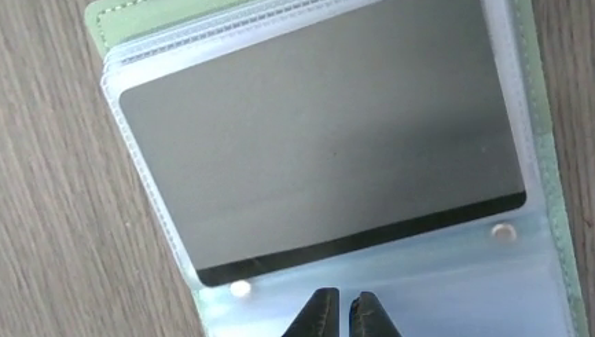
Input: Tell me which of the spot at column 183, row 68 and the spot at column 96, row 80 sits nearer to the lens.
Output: The spot at column 183, row 68
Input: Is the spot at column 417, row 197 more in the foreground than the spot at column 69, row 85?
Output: Yep
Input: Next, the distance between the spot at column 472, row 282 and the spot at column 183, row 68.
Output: Approximately 9 cm
